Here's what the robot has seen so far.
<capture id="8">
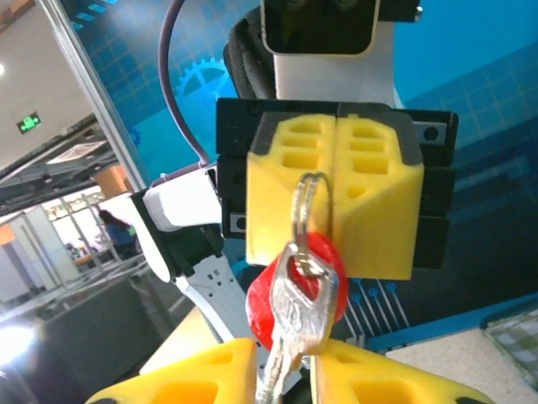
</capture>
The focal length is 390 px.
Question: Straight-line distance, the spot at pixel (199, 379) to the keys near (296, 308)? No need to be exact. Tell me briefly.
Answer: Estimated: 2 cm.

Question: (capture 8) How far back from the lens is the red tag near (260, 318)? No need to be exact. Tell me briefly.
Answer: About 9 cm from the camera.

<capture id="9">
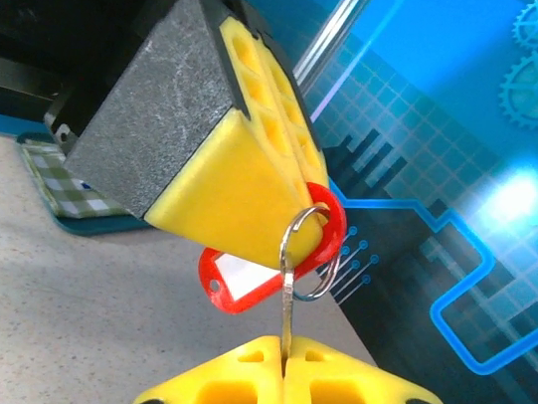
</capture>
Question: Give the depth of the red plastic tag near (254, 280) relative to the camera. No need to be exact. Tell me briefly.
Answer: Maybe 11 cm.

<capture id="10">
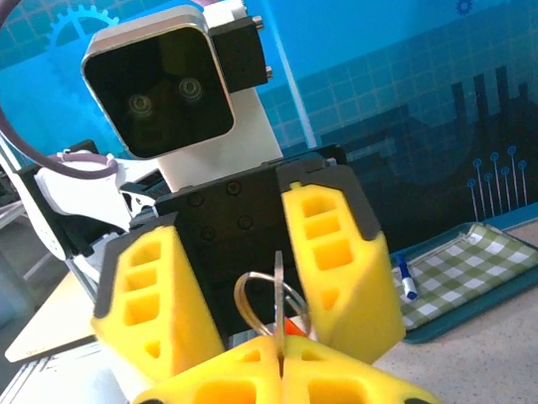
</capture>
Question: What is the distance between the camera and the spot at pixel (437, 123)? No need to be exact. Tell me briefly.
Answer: The depth is 75 cm.

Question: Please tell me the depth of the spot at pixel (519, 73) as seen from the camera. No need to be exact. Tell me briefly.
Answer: Around 73 cm.

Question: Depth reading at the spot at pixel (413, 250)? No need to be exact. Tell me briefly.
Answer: Approximately 78 cm.

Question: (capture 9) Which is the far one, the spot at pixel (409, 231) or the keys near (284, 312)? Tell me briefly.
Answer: The spot at pixel (409, 231) is more distant.

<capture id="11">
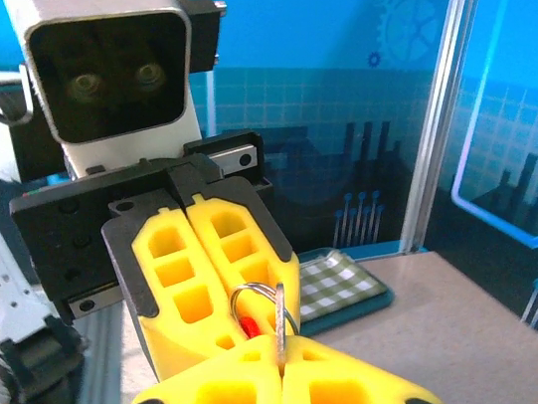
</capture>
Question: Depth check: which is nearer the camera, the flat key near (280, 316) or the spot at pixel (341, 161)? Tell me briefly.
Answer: It's the flat key near (280, 316).

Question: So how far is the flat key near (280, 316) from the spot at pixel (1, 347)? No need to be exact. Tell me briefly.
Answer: It's about 44 cm.

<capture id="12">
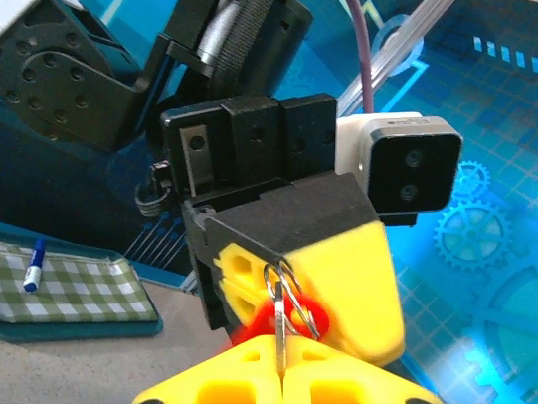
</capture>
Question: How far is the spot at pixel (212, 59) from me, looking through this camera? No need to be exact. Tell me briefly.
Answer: It's about 20 cm away.

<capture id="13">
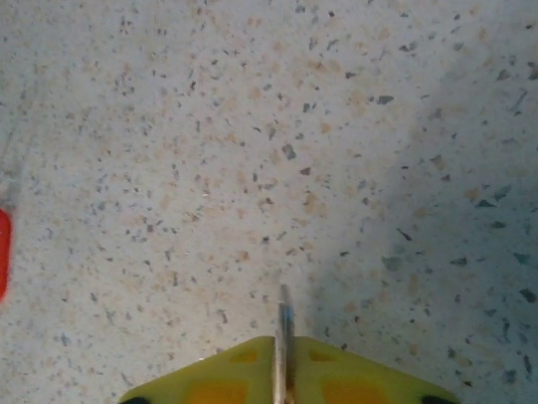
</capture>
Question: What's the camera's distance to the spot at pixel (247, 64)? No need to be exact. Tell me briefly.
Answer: Somewhere near 12 cm.

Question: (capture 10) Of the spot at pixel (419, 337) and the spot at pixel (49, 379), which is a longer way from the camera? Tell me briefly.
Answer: The spot at pixel (49, 379) is the farther one.

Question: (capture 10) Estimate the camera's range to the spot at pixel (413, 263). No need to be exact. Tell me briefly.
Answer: It's about 75 cm away.

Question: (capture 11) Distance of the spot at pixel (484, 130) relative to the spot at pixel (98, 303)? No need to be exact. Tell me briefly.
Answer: Roughly 81 cm.

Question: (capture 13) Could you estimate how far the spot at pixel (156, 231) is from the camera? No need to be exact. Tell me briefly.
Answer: About 13 cm from the camera.

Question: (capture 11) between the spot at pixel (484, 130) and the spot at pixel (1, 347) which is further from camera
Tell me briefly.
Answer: The spot at pixel (484, 130) lies farther out.

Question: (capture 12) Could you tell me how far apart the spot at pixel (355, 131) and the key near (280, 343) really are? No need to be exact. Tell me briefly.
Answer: It comes to 13 cm.

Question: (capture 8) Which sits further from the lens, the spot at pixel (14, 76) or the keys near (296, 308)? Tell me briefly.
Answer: The spot at pixel (14, 76) lies farther out.

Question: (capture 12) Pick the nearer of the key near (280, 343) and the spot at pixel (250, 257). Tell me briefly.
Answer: Pretty sure it's the key near (280, 343).

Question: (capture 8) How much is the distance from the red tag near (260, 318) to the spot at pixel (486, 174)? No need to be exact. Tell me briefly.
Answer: I get 69 cm.

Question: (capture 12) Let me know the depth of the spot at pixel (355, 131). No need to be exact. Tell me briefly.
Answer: The camera is 19 cm from the spot at pixel (355, 131).

